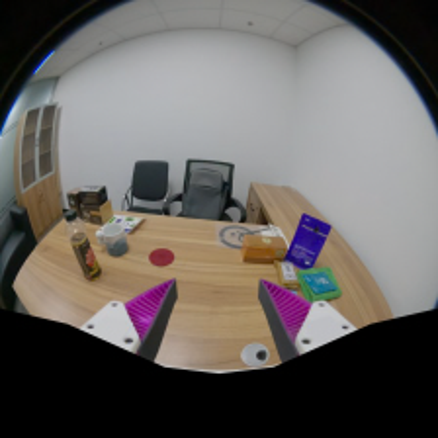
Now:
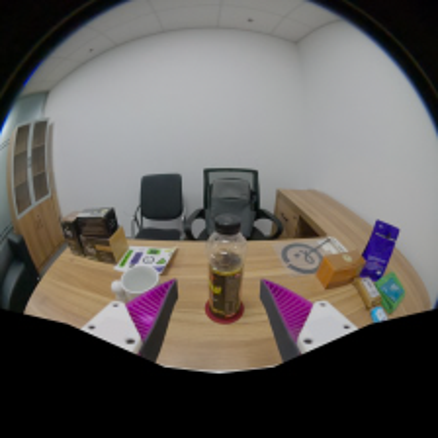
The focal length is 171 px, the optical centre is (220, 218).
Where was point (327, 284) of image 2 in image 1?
[244, 257]
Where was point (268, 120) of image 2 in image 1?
[253, 119]
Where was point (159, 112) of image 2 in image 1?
[155, 106]
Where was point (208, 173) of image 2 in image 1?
[190, 163]
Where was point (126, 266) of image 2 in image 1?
[108, 227]
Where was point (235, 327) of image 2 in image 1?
[163, 269]
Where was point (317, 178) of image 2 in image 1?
[293, 177]
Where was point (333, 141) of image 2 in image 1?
[310, 143]
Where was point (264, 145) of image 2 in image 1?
[247, 142]
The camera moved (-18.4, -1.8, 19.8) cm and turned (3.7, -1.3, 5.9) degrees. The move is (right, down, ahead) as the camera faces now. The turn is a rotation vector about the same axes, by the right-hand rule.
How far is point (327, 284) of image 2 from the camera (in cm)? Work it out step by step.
Same point in image 1: (244, 257)
Lens distortion: too large to triangulate
Estimated depth ≈ 37.6 cm
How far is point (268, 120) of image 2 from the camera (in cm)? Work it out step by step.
Same point in image 1: (253, 119)
Lens distortion: too large to triangulate
Estimated depth ≈ 140.5 cm
